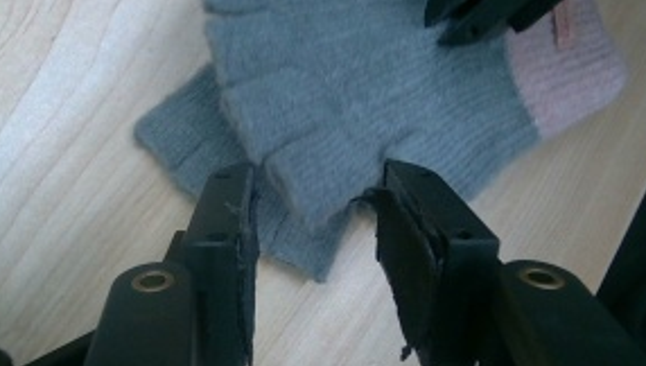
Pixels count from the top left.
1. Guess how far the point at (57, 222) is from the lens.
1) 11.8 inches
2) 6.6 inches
2
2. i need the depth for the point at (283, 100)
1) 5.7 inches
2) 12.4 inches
1
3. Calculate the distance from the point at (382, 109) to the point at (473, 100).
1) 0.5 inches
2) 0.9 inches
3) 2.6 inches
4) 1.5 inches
4
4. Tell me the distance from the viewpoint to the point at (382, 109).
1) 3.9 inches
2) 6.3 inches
2
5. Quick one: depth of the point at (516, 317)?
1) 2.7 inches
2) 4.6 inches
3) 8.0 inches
1
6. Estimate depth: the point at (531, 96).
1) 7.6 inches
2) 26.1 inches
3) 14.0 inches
1
